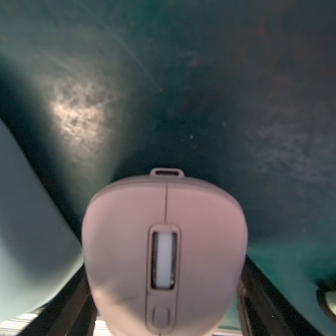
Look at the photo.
Before approaching the pink mouse at (164, 247), how far must I move horizontally and vertically to be lined up? Tell me briefly.
The offset is 0.4 centimeters left and 3.4 centimeters up.
what depth is the pink mouse at (164, 247) at
Tell me briefly.
The camera is 6.4 centimeters from the pink mouse at (164, 247).
